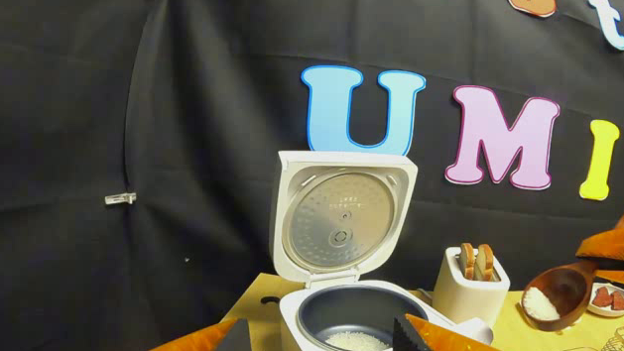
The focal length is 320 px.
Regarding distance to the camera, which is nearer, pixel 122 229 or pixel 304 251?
pixel 304 251

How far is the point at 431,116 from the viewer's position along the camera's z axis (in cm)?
78.6

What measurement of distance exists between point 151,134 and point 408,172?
0.718 m

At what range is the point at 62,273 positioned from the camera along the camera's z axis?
1.863ft

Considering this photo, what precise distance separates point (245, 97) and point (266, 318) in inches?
24.80

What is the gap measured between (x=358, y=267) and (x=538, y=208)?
656 mm

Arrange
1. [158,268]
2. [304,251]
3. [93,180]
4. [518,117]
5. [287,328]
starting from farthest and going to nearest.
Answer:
1. [158,268]
2. [518,117]
3. [93,180]
4. [304,251]
5. [287,328]

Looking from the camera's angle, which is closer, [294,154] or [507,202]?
[294,154]

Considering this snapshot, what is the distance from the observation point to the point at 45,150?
1.745 feet

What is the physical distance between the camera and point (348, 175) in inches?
18.26

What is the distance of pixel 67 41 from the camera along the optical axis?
0.529 meters

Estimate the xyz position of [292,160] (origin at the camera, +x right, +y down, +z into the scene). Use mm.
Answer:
(-27, -24, 428)

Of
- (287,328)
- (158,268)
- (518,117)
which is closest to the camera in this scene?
(287,328)

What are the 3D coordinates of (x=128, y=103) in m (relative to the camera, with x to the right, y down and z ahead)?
(-0.530, -0.237, 0.787)

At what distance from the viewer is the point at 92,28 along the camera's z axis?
1.945ft

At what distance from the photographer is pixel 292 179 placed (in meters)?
0.432

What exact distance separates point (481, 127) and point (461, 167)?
139mm

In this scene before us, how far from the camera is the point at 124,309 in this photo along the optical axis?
0.765 metres

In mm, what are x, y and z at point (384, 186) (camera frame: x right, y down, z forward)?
(115, 21, 495)

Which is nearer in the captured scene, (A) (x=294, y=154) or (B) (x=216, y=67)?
(A) (x=294, y=154)

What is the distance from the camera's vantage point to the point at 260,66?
2.636 feet

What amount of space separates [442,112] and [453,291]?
514mm

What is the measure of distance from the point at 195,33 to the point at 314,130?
18.99 inches
